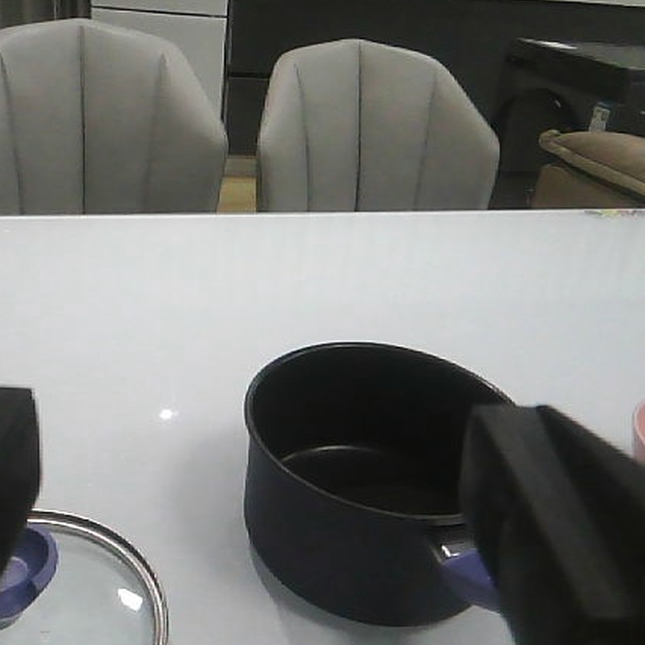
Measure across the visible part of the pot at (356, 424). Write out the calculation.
Real size ≈ 17.3 cm
Edges: (345, 616), (386, 345)
Size in pixels = sqrt((386 - 345)^2 + (616 - 345)^2) = 274 px
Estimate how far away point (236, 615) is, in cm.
40.6
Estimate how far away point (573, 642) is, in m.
0.074
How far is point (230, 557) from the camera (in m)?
0.443
